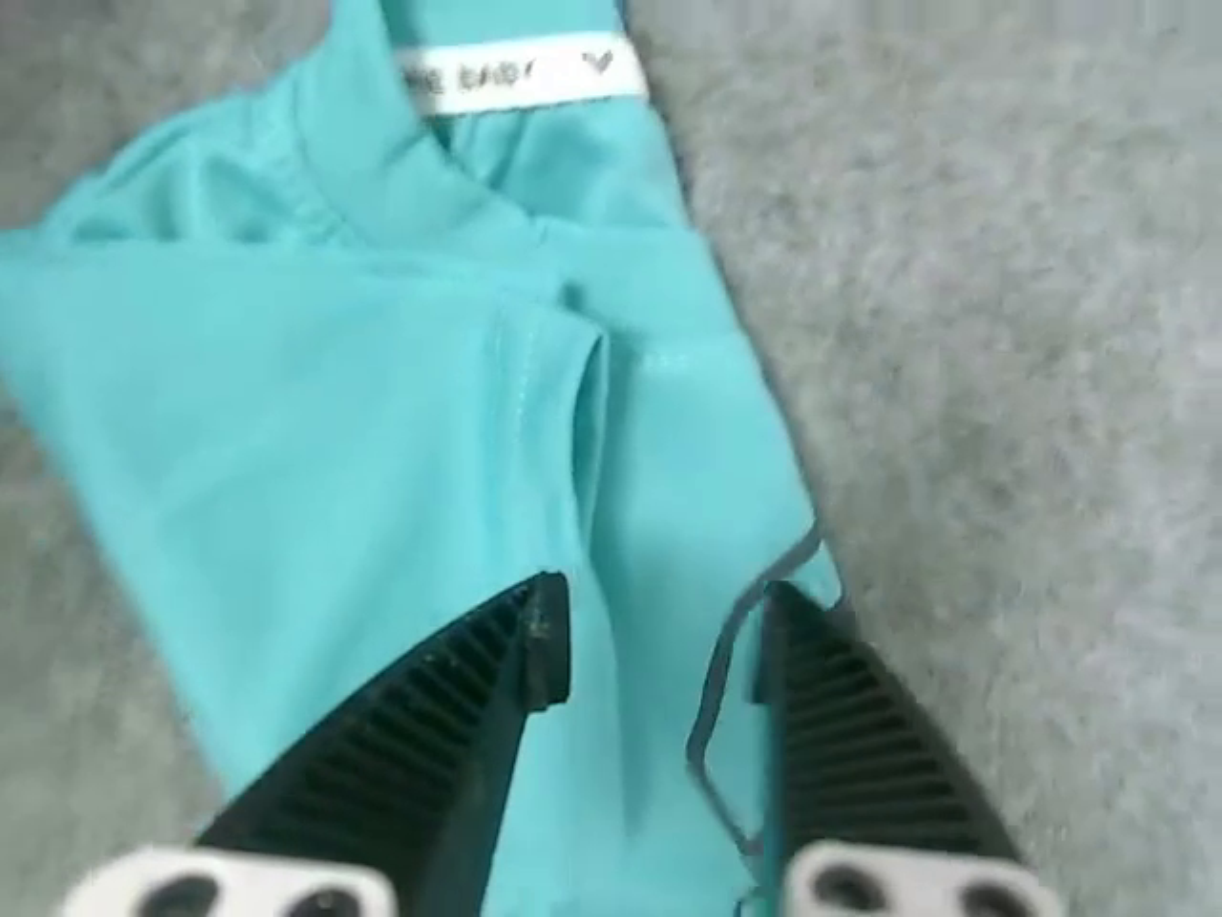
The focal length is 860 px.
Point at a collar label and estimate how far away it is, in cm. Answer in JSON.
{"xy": [516, 75], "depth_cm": 15.8}
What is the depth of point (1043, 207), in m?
0.184
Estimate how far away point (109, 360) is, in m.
0.143
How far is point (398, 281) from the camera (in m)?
0.153
